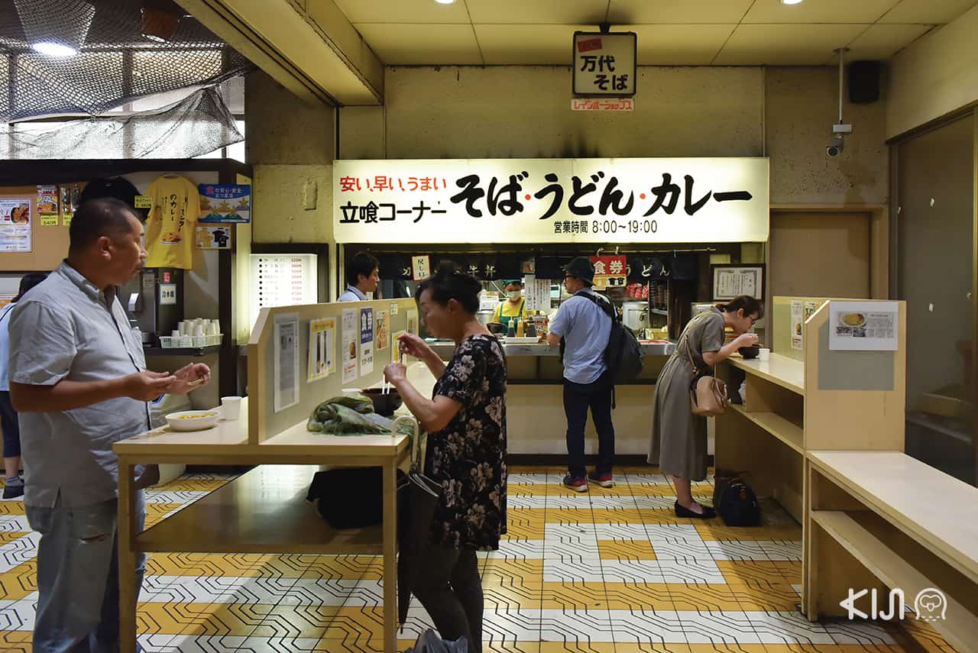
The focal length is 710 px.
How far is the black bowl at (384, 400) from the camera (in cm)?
288.3
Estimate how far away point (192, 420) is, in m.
2.701
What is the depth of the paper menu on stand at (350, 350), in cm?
352.0
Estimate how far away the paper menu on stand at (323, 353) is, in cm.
311.9
